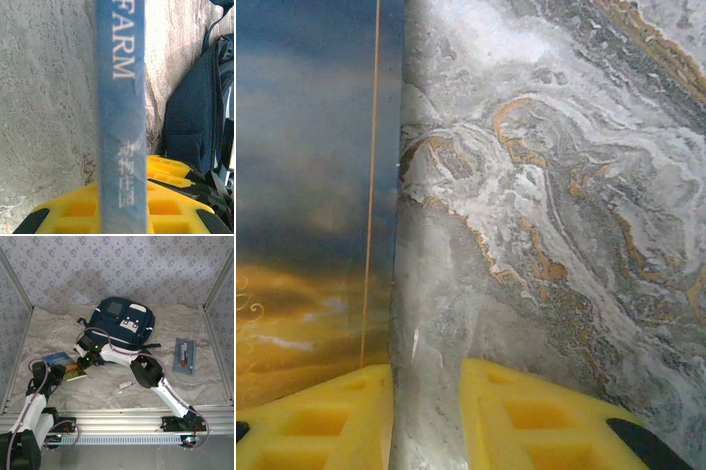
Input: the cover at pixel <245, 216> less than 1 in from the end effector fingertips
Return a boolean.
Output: False
